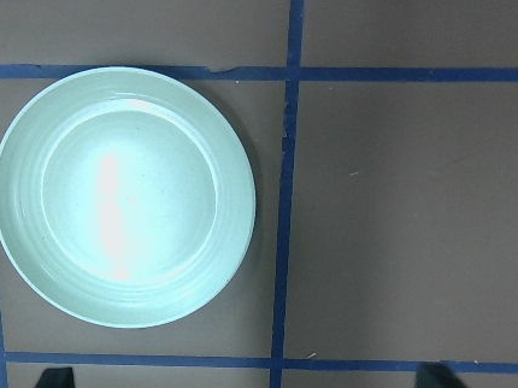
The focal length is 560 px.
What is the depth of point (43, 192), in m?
0.436
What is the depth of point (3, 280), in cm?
46.5
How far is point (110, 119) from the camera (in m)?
0.418
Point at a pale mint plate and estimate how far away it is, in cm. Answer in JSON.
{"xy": [123, 190], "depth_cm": 43.4}
